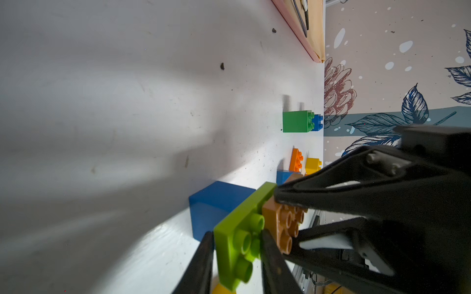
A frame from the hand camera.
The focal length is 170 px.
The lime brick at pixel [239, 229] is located 1.5 cm from the end effector's fingertips.
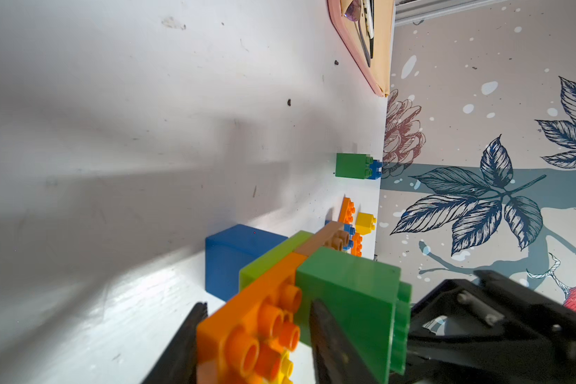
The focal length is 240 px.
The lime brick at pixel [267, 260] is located 2.0 cm from the end effector's fingertips.
